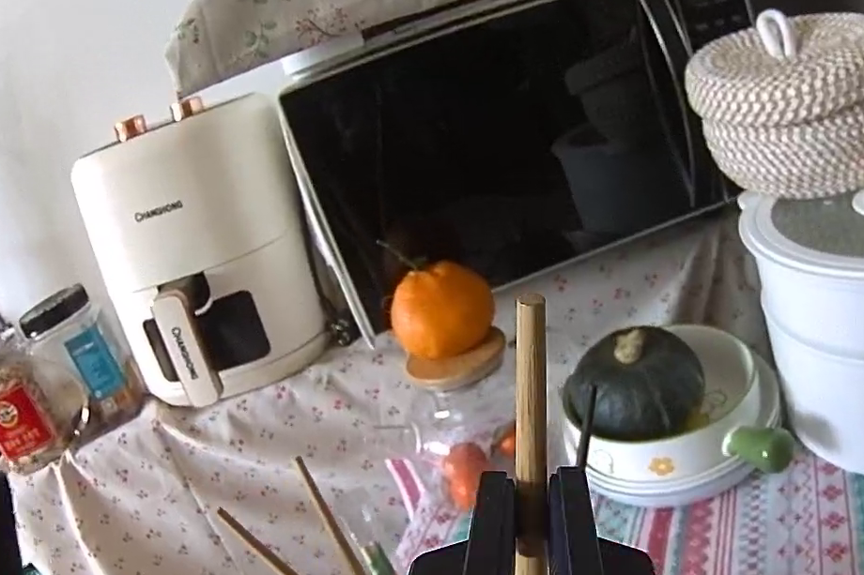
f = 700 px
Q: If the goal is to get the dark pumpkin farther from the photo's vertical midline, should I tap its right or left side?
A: left
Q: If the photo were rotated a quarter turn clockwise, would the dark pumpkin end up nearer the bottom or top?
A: bottom
